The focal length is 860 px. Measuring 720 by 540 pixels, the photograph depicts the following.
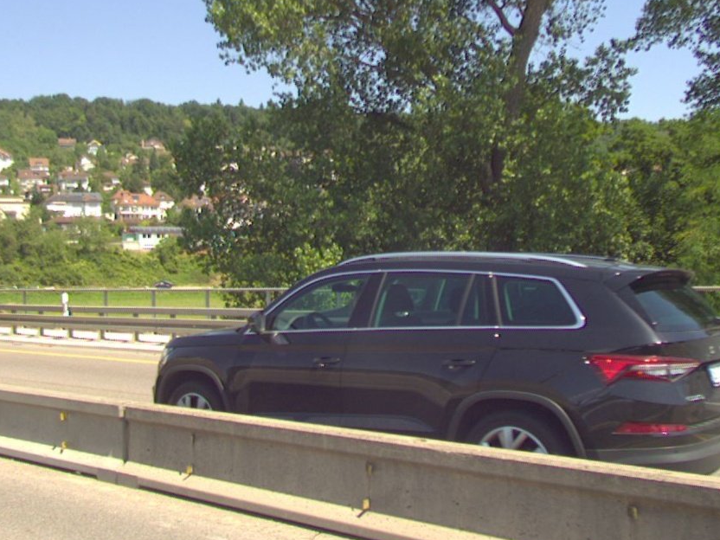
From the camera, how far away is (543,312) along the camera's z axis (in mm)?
5126

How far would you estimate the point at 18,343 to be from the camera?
21.6 metres

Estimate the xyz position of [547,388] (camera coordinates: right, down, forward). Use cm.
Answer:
(104, 64, 491)

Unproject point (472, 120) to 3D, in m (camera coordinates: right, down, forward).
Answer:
(3.34, -4.33, 26.11)

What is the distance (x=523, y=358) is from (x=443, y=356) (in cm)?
55

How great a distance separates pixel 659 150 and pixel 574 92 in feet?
143

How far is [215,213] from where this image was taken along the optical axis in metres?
31.1

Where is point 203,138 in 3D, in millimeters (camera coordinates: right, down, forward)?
(-5478, -4506, 29934)

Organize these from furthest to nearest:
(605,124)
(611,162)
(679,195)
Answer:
(679,195) > (605,124) > (611,162)

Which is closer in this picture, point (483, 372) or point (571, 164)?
point (483, 372)

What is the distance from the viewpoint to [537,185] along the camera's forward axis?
26.8 meters

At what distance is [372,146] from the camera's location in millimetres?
32617

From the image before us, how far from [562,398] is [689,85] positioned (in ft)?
140

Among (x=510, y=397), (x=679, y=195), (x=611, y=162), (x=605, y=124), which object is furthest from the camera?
(x=679, y=195)

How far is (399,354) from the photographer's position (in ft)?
18.3

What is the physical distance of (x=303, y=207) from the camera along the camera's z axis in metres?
27.6

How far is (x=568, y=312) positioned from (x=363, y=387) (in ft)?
4.69

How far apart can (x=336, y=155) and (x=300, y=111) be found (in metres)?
2.62

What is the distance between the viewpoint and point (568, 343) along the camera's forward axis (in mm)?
4849

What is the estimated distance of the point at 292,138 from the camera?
34920 mm

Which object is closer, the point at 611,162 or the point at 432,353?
the point at 432,353

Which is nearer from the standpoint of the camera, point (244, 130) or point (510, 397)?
point (510, 397)

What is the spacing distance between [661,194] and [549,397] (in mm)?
32064
